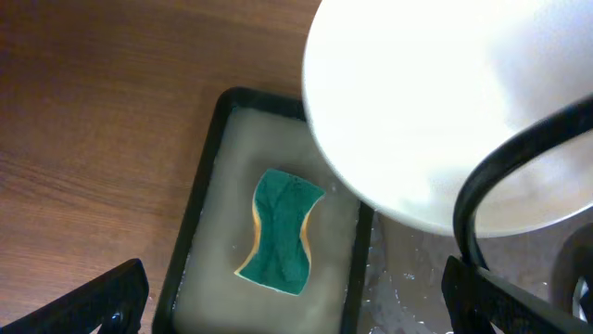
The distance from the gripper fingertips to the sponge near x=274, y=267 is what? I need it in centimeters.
20.9 cm.
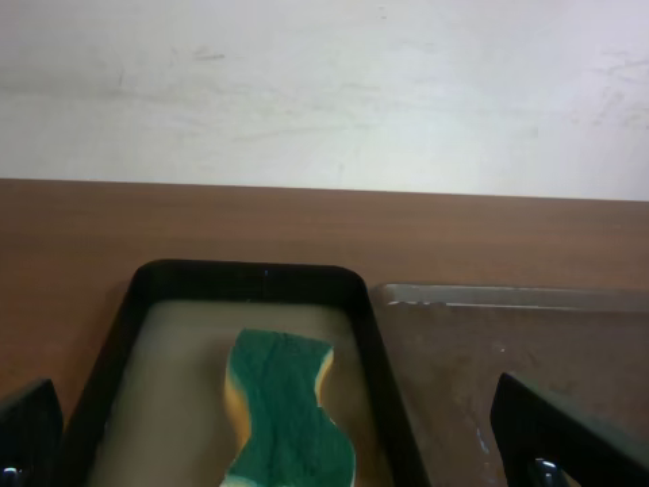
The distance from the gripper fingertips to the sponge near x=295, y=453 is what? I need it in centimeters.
15.8 cm.
